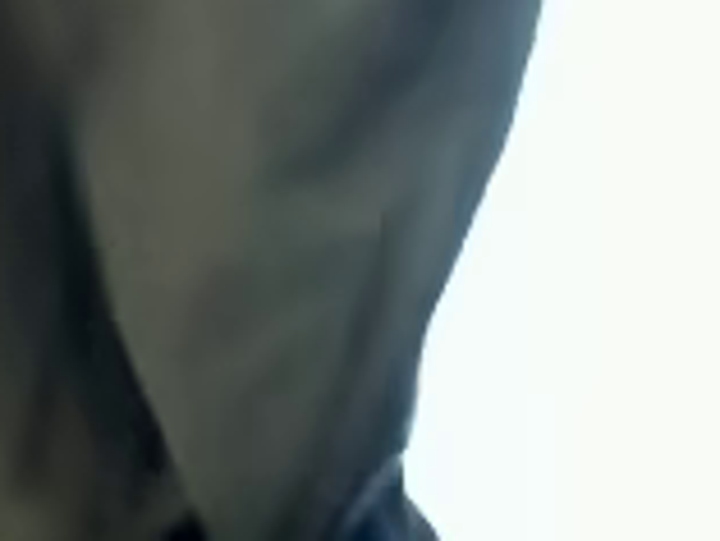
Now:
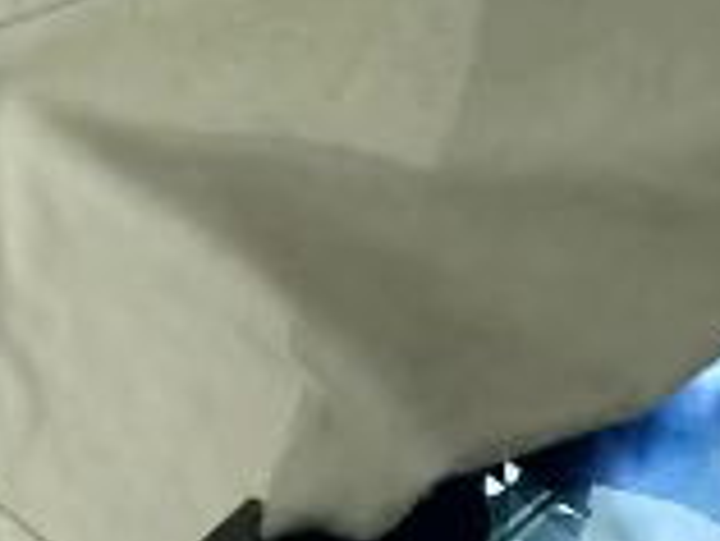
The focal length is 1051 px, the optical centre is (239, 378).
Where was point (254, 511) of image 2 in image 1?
on the gripper
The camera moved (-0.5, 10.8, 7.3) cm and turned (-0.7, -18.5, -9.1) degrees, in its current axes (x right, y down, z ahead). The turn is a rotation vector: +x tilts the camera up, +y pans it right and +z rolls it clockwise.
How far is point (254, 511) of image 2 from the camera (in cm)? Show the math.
In image 1: it moves with the camera, so can't triangulate
Depth ~ 16.0 cm
